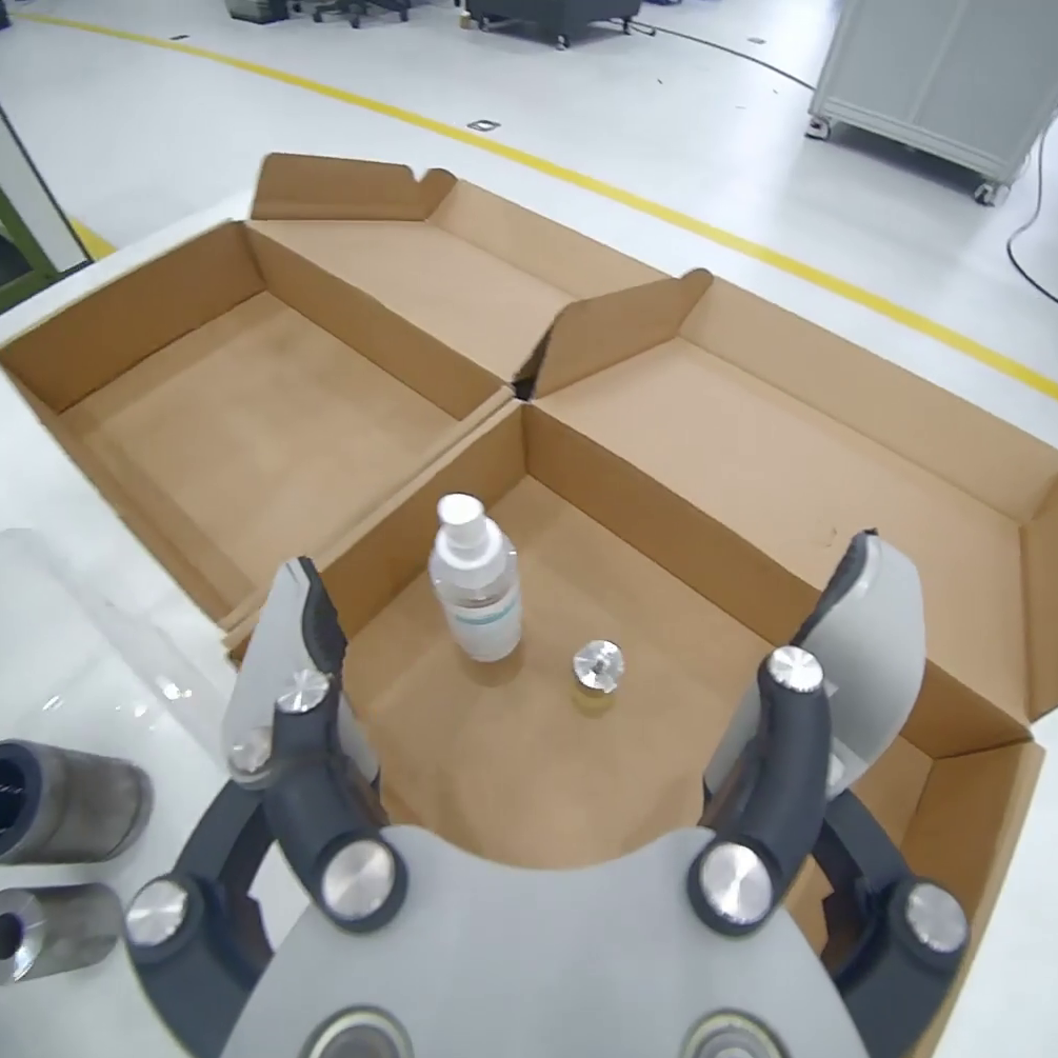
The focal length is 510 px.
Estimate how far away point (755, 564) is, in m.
0.271
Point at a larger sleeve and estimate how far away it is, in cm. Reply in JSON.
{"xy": [40, 800], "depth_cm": 19.3}
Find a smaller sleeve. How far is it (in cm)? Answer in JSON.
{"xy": [40, 931], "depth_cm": 18.7}
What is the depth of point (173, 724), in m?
0.278
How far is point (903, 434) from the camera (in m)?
0.371
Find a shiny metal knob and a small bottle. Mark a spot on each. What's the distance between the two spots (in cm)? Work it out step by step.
Shiny metal knob: pixel (597, 665), depth ≈ 24.6 cm
Small bottle: pixel (478, 600), depth ≈ 21.9 cm
Gap across the image ≈ 6.4 cm
Depth gap = 24.6 − 21.9 = 2.7 cm
Distance = √(gap across the image² + depth gap²) = √(6.4² + 2.7²) = 6.9 cm
